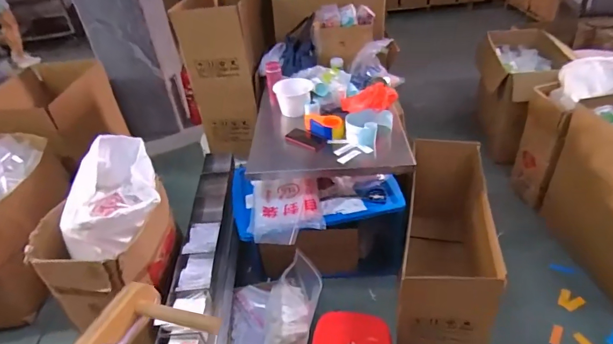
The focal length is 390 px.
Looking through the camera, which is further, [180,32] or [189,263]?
[180,32]

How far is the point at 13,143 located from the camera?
1.655m

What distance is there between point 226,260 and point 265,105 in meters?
0.690

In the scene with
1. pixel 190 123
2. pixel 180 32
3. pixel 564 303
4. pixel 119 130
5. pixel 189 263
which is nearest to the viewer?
pixel 189 263

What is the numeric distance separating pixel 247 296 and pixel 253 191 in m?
0.410

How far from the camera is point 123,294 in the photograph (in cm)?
32.9

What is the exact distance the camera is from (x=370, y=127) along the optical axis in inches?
56.67

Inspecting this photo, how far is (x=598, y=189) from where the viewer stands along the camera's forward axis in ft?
4.716

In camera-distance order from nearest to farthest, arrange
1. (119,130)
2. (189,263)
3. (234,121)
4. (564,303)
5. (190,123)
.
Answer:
(189,263) → (564,303) → (234,121) → (119,130) → (190,123)

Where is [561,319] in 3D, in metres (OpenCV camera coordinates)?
(0.963, 0.557, 1.467)

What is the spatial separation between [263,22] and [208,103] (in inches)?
24.32

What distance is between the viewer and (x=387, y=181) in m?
1.492

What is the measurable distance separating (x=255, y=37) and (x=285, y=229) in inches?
45.10

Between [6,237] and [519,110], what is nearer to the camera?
[6,237]

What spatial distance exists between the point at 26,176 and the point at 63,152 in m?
0.206

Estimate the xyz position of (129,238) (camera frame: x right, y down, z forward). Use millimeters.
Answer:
(-552, 208, 1207)

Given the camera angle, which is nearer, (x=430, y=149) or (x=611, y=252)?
(x=611, y=252)

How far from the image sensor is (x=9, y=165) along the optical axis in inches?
63.53

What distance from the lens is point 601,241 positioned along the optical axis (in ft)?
4.836

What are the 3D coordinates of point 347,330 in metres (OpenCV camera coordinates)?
(0.129, 0.498, 1.217)

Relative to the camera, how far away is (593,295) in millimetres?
1580

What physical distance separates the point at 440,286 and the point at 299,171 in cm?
68.2

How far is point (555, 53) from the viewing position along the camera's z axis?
7.051ft
